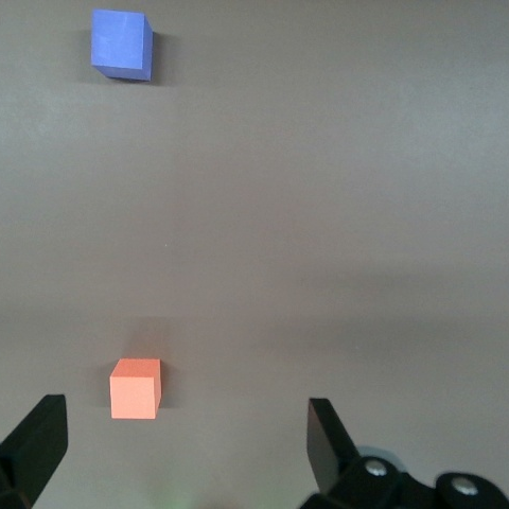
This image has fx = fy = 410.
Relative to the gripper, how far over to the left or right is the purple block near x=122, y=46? Best guess: 9.5 centimetres left.
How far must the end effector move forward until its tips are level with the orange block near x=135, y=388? Roughly 37.6 centimetres ahead of the tips.
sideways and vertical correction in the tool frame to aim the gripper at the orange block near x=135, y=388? Shift 9.8 centimetres left and 16.5 centimetres down.
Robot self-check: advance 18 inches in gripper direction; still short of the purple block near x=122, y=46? no
